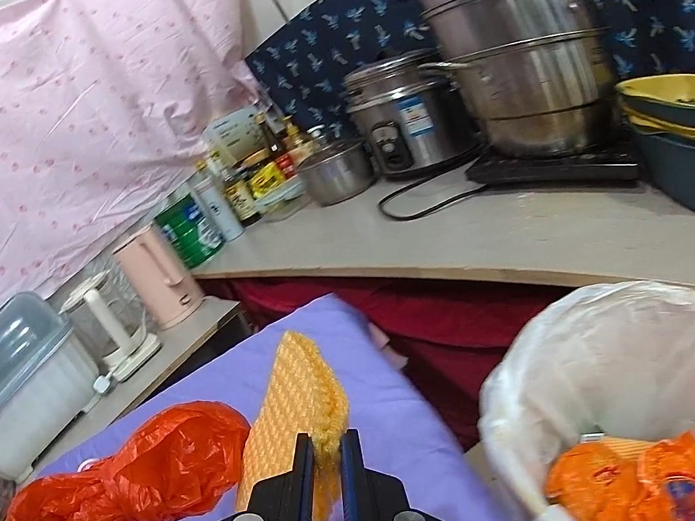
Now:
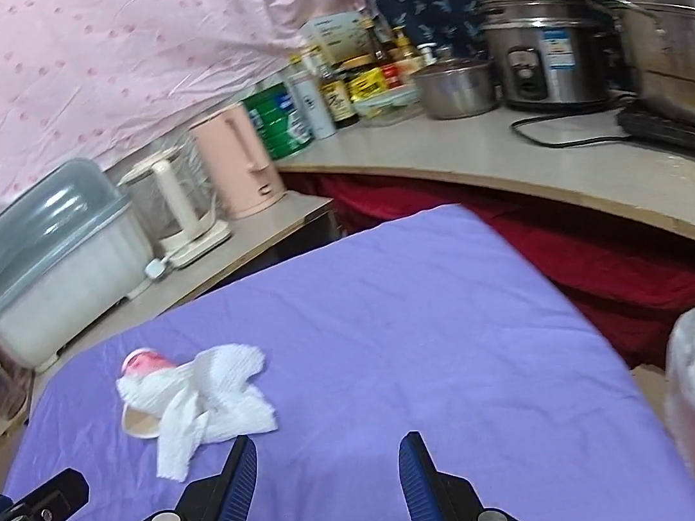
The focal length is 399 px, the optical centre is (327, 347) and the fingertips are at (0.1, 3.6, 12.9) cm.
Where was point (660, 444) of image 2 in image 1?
[466, 487]
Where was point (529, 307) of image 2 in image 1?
[369, 386]
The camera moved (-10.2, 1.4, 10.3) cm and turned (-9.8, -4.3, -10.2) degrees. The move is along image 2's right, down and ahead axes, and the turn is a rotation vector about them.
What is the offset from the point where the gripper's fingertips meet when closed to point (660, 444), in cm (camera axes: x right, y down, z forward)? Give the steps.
Same point in image 1: (466, 487)
Lens distortion: too large to triangulate
Depth by eye ~ 18.1 cm
Right of the camera ~ 21.2 cm
Down from the camera ~ 6.2 cm
Offset = (right, down, depth) - fingertips = (21.2, 6.2, 18.1) - (0.1, 3.6, 12.9) = (21.1, 2.6, 5.2) cm
Between the fingers? no
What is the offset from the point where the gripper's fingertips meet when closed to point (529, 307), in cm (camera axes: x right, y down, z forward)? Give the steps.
Same point in image 1: (369, 386)
Lens distortion: too large to triangulate
Depth by eye ~ 30.9 cm
Right of the camera ~ 17.2 cm
Down from the camera ~ -3.5 cm
Offset = (right, down, depth) - fingertips = (17.2, -3.5, 30.9) - (0.1, 3.6, 12.9) = (17.1, -7.1, 18.0) cm
Between the fingers? no
